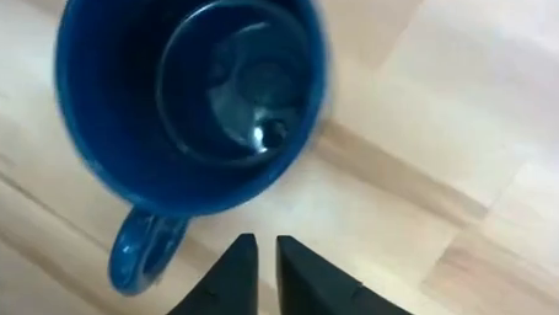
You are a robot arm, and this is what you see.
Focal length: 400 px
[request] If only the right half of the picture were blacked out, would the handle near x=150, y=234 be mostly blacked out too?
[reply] no
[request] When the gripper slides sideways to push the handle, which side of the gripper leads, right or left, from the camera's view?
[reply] left
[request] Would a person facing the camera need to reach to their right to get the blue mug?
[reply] yes
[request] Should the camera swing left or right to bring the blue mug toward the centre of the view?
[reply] left
